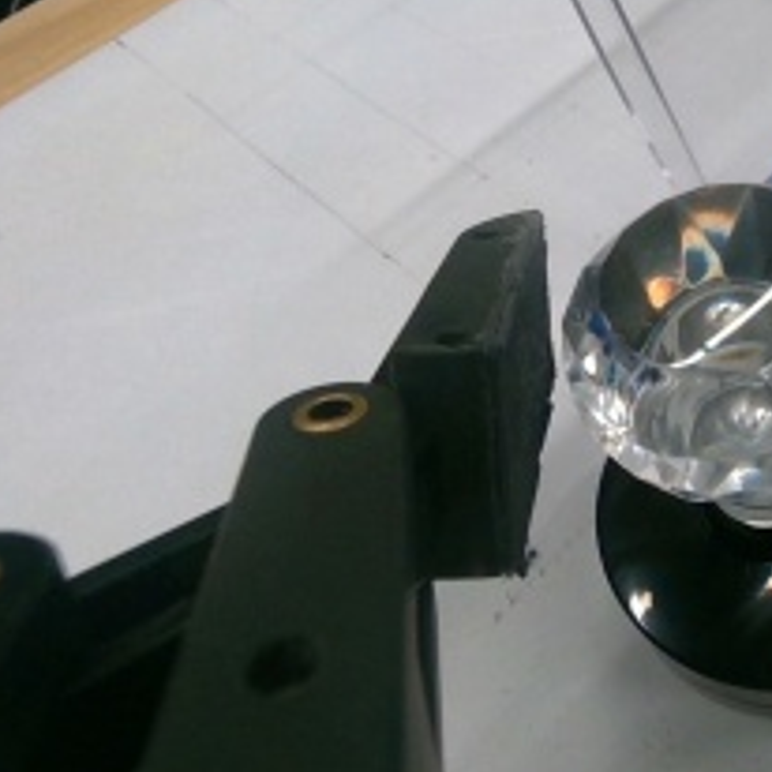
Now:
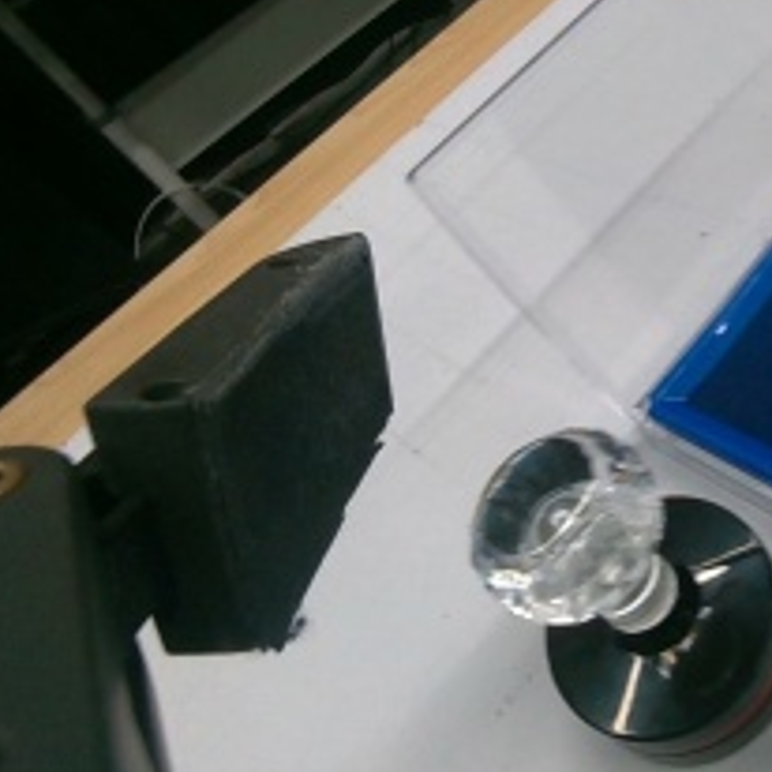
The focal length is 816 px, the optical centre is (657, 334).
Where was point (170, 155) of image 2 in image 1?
out of view
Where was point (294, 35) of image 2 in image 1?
out of view
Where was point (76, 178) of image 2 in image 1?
out of view
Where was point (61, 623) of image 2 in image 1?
on the gripper
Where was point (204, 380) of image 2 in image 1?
on the gripper
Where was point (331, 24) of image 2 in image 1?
out of view
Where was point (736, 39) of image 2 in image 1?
out of view
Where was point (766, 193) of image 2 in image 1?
out of view
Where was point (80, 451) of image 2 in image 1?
out of view
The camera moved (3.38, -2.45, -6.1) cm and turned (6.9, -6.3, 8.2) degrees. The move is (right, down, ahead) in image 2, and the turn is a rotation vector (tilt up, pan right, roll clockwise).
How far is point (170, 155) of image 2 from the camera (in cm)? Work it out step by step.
Same point in image 1: out of view, so can't triangulate
Depth ≈ 149.0 cm
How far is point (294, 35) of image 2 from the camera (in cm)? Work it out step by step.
Same point in image 1: out of view, so can't triangulate
Depth ≈ 157.2 cm
